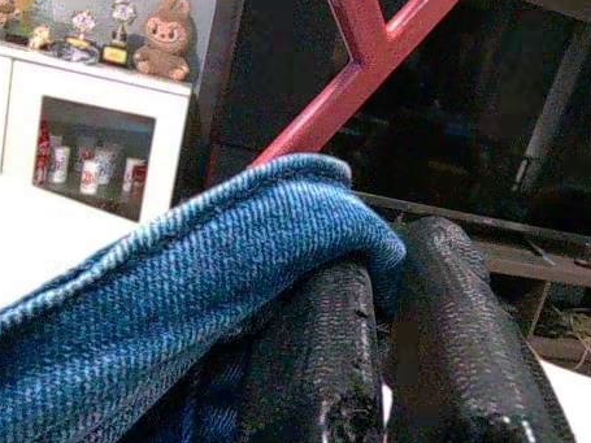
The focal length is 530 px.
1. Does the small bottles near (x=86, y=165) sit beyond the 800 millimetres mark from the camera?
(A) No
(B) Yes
B
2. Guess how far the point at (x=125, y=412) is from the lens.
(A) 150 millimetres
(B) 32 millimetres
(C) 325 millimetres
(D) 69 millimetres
D
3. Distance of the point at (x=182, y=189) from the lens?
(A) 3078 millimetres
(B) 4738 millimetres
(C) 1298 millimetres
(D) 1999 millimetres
C
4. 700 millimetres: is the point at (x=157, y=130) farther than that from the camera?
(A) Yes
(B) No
A
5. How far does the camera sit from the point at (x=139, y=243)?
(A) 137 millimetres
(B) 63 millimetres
B
